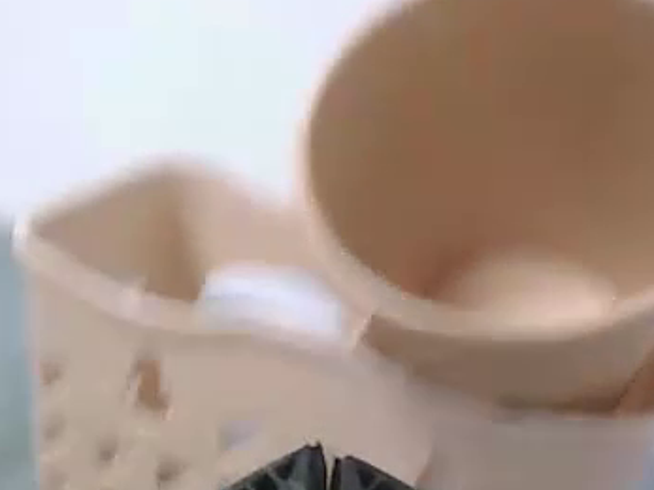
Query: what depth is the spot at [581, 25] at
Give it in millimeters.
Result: 159 mm
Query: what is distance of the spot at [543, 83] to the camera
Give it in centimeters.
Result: 17 cm
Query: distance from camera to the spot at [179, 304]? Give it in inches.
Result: 10 in
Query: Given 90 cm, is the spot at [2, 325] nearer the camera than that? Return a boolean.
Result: true
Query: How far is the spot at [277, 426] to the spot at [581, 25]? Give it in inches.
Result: 4 in
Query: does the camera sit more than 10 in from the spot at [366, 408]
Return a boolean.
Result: false
